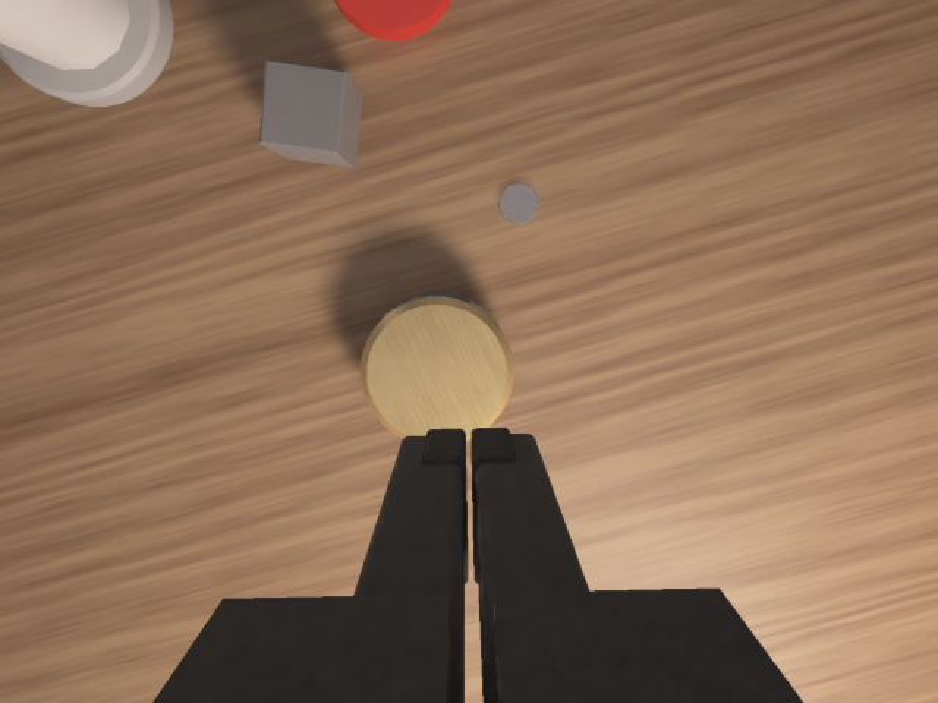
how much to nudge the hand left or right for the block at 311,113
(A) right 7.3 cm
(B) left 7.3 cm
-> B
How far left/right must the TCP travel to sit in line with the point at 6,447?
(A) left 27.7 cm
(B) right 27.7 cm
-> A
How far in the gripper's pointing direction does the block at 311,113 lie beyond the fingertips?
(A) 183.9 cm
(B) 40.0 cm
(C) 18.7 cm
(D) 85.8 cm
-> C
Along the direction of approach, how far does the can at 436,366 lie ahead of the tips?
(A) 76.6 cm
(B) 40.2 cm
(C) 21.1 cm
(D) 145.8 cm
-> C
